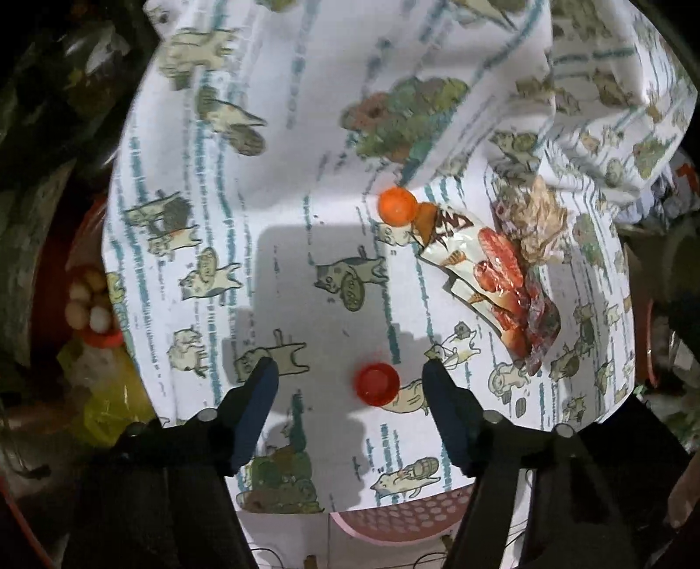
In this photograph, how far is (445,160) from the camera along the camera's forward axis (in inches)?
7.16

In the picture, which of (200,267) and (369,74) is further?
(200,267)

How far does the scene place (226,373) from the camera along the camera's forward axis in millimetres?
169

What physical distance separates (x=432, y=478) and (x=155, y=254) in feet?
0.896

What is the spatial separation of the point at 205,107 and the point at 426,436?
0.841 feet

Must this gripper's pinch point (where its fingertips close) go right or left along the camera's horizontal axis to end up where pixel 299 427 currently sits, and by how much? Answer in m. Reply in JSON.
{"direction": "left", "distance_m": 0.034}

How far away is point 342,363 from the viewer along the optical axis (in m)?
0.179

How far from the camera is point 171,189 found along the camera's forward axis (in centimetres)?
13.8

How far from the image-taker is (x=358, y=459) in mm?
164

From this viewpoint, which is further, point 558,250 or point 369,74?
point 558,250

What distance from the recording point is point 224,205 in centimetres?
17.3

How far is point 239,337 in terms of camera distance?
6.90 inches

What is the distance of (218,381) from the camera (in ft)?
0.548

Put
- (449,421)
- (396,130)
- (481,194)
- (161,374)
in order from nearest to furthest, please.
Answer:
(449,421) → (396,130) → (161,374) → (481,194)

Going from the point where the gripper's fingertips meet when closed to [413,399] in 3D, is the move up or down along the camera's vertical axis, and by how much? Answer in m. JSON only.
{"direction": "down", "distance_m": 0.042}

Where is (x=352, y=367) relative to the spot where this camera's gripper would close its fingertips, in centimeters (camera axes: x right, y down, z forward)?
(0.3, 1.7, 4.8)

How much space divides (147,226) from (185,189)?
0.127ft

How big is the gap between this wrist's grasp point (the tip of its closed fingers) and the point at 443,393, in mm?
54

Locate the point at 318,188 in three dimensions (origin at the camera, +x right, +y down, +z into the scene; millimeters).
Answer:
(-21, -74, 182)

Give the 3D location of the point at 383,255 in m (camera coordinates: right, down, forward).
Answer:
(0.026, -0.027, 0.199)

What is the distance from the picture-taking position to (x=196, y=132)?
0.118 metres

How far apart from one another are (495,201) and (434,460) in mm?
236

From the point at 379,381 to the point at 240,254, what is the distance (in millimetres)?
134

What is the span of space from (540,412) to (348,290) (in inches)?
8.14

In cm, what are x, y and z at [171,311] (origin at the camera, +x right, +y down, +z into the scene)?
(-13.4, 1.5, 17.2)

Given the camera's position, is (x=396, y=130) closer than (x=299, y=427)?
Yes

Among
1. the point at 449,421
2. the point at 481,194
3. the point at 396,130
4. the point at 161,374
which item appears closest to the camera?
the point at 449,421
